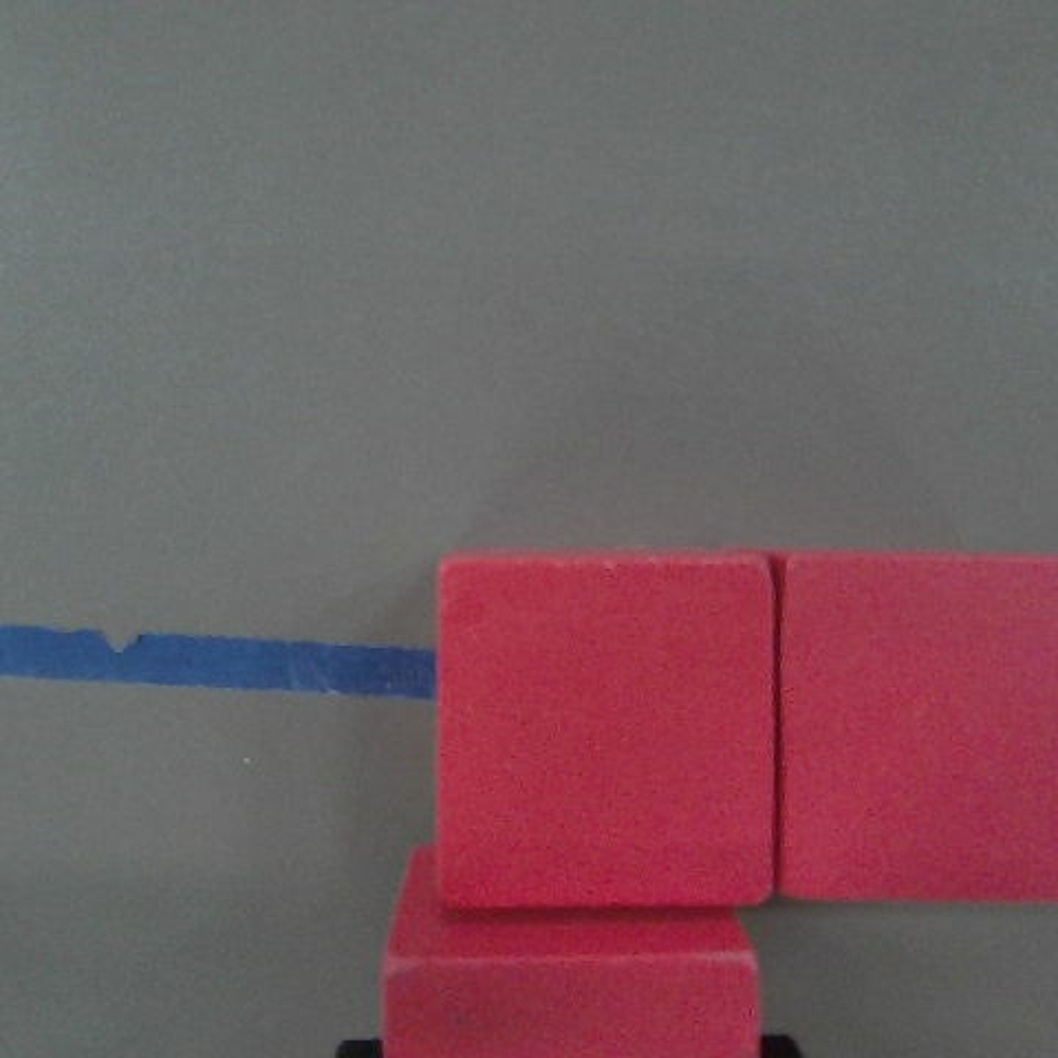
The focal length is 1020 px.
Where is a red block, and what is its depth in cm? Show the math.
Pixel: (605, 677)
Edges: (605, 554), (605, 904)
Size in pixels = 904 − 554 = 350 px
Real size ≈ 5.1 cm
Depth = focal length × real size ÷ size in pixels = 1020 × 5.1 ÷ 350 = 14.9 cm
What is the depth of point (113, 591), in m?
0.198
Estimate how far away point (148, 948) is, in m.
0.198
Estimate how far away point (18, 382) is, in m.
0.197
